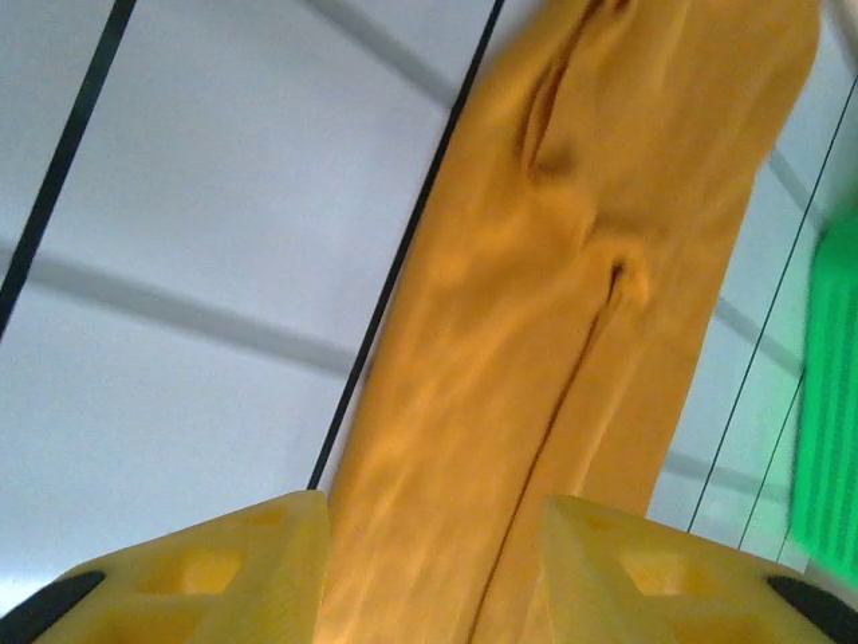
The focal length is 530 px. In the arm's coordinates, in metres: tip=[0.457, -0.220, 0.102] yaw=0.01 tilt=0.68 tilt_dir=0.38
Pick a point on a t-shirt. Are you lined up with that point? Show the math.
T-shirt: at (536, 336)
Spot straight below the gripper: (256, 380)
Error right in the picture ≈ 0.121 m
Error up in the picture ≈ -0.003 m
Picture right, in the arm's axes = (cos(yaw), sin(yaw)) = (cos(0.01), sin(0.01)) = (1.000, 0.010)
Picture up, in the arm's axes = (-sin(yaw), cos(yaw)) = (-0.010, 1.000)
Move = error right × picture right + error up × picture up = 0.121 × (1.000, 0.010) + (-0.003) × (-0.010, 1.000) = (0.121, -0.002) m
Goal = tip + move = (0.457, -0.220) + (0.121, -0.002) = (0.578, -0.222) m
Distance to move = √(0.121² + (-0.002)²) = 0.121 m
Lined up (within 0.02 m)? 0.121 ≥ 0.02, so no
